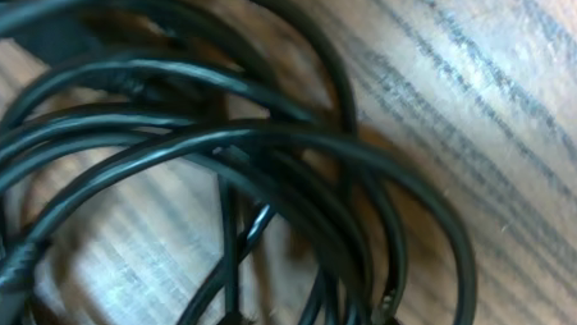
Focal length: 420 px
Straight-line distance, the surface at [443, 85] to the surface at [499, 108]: 16 mm.
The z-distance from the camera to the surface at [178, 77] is 87 mm.
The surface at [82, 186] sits 88 mm from the camera.
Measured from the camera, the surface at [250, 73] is 91 mm away.
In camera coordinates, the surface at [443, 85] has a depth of 101 mm.
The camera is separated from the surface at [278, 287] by 116 mm.
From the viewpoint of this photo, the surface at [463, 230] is 106 mm away.
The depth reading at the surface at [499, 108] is 101 mm.
